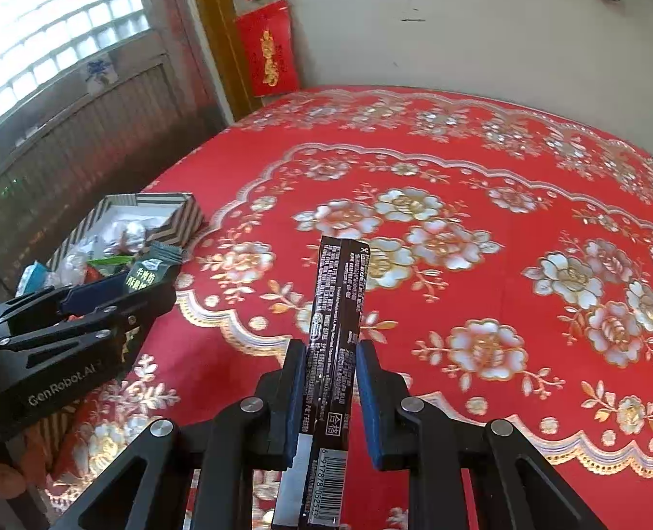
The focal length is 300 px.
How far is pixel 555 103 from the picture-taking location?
0.376 metres

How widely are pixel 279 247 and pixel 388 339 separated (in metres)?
0.122

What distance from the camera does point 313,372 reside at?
0.351 ft

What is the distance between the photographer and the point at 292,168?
1.115 feet

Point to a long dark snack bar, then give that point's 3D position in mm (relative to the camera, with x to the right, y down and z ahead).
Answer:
[333, 349], at (2, 32, 111)

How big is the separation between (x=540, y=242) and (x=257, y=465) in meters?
0.251

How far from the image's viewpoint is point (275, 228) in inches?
10.49

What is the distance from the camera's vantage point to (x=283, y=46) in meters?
0.566

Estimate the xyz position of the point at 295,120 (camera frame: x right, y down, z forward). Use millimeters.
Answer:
(-53, -249, 467)

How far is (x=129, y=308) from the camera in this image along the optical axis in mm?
126

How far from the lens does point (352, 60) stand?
546 millimetres

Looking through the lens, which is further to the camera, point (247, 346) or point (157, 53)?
point (157, 53)

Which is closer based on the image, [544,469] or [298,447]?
[544,469]

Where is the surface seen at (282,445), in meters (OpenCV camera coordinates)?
(-0.011, 0.045, 0.063)

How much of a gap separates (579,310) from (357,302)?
17.1 cm

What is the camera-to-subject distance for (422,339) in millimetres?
169

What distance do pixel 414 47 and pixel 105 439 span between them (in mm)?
732

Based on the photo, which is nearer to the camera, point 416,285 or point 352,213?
point 416,285
